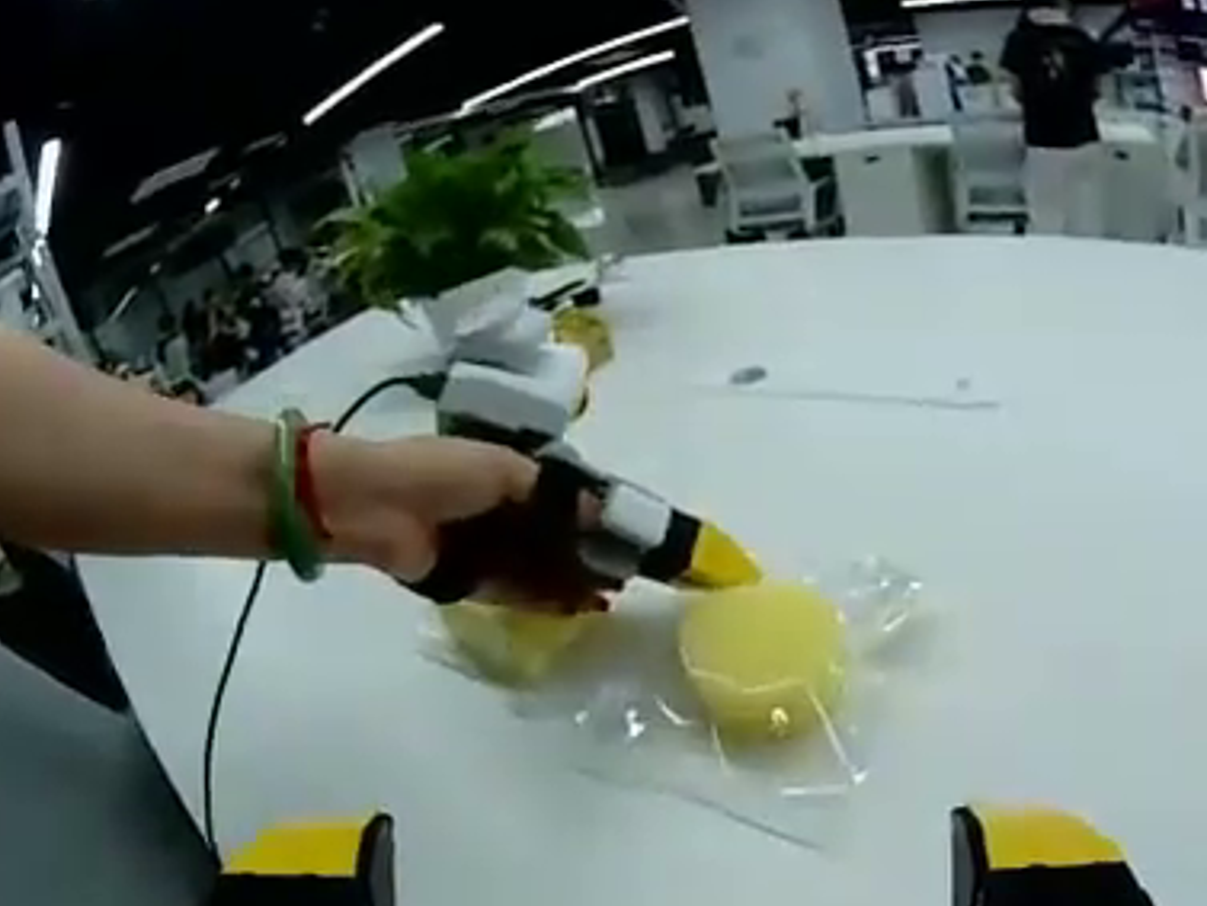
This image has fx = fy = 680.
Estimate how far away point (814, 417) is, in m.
0.56
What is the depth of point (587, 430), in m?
0.66
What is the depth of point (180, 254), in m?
4.26
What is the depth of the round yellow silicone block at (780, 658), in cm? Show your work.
Real size ≈ 6.9 cm
Endpoints: (691, 675), (842, 648)
Size in the image = √((842 − 691)² + (675 − 648)²) = 153 px
Distance from the camera = focal length × real size ÷ size in the image = 680 × 6.9 ÷ 153 = 30.7 cm
